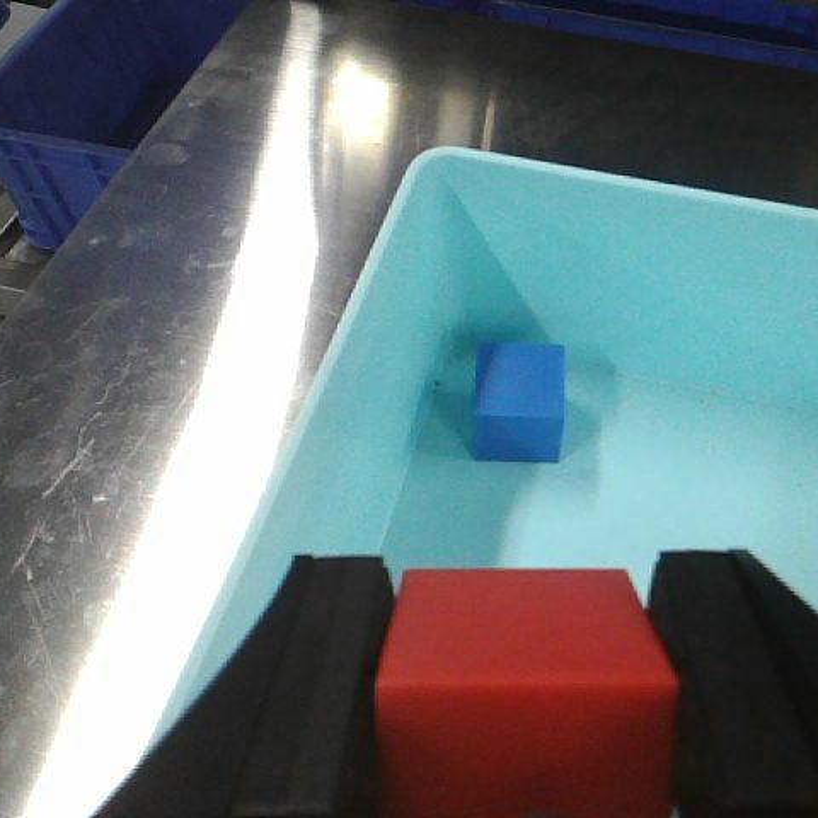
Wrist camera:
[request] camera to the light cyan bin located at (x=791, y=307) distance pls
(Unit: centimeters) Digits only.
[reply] 32.3
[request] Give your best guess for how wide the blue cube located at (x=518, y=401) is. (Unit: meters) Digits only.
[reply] 0.036
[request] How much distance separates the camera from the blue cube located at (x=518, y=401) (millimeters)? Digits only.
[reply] 320
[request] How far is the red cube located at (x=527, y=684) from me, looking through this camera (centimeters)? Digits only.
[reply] 9.1
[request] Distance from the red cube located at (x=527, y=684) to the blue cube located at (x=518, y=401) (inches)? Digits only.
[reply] 9.1
